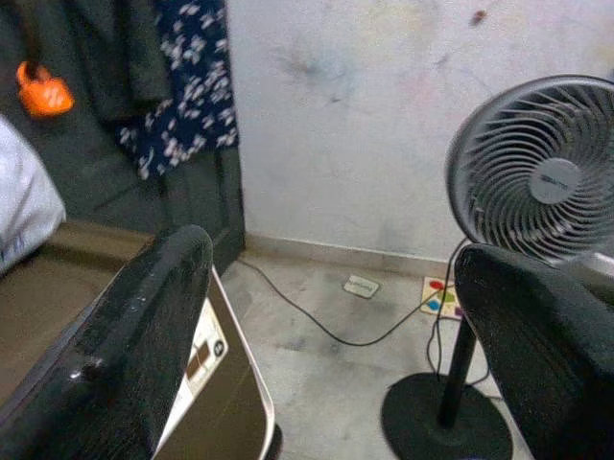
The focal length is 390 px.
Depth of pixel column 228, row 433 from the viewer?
Approx. 30.8cm
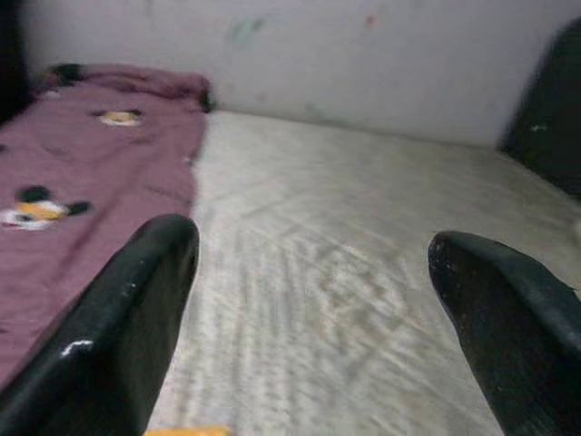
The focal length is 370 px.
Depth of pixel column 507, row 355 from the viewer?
Approx. 7.0cm
